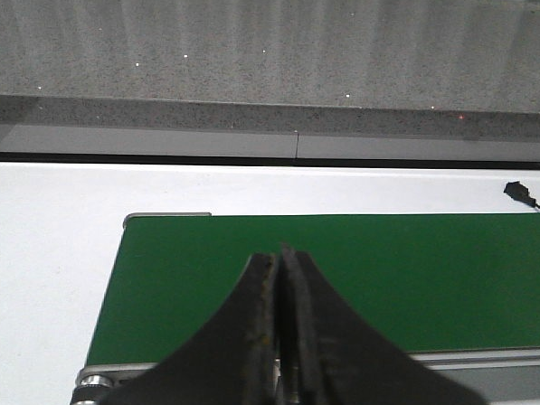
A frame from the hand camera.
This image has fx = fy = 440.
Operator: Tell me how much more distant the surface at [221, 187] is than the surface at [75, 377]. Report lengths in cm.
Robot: 20.5
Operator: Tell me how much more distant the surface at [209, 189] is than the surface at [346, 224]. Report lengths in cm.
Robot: 14.6
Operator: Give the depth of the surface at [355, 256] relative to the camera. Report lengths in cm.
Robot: 38.9
